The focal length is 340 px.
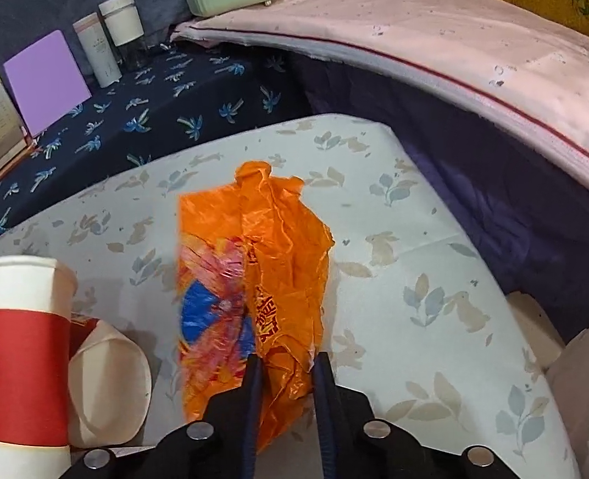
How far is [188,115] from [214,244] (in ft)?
1.402

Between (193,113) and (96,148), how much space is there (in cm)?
16.6

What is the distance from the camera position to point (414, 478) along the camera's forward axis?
0.180 ft

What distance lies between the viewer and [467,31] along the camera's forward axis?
0.370m

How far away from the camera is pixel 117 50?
634mm

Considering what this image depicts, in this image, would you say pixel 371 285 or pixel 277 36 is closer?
pixel 371 285

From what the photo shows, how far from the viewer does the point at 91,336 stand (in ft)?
0.401

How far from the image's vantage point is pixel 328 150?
250 mm

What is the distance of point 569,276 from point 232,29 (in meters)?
0.665

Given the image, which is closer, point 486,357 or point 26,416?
point 26,416

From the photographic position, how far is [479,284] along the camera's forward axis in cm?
15.6

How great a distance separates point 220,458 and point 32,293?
0.284 ft

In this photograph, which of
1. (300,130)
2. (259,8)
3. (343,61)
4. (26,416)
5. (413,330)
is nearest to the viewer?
(26,416)

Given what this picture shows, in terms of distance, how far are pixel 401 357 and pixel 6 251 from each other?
0.365 metres

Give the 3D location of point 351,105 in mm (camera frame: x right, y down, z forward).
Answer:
(102, -244, 577)

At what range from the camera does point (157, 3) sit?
0.622 metres

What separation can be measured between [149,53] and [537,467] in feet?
3.085

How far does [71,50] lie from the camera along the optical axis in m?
0.570

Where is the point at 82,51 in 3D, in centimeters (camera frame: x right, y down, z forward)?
(-47.7, -45.2, 58.3)

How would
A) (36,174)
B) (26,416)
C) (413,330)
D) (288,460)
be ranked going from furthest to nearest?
(36,174), (413,330), (288,460), (26,416)

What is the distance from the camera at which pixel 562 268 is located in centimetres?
39.0

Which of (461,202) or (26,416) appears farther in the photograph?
(461,202)

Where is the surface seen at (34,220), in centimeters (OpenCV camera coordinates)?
(-26.4, -2.8, 27.5)
